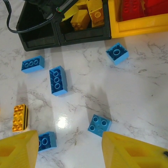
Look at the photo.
What's the approach distance from the fingertips to the oblong yellow brick at (19, 117) (centimetres)? No need to be exact. Write numbers in words. nineteen centimetres
Must the jaws be moved left so they line up with the square blue brick at (99, 125)? no
Do you need to move left to be aligned with the oblong blue brick at (58, 80)? yes
I need to line up with the oblong yellow brick at (19, 117). How far sideways (centimetres)? No need to be exact. Write numbers in words. twelve centimetres to the left
which way to nudge the arm for the yellow-orange bin at (146, 28), left or right right
How far away along the pointing direction is the yellow-orange bin at (146, 28) from the gripper fingertips (centimetres)? No need to be exact. Write numbers in words. twenty centimetres
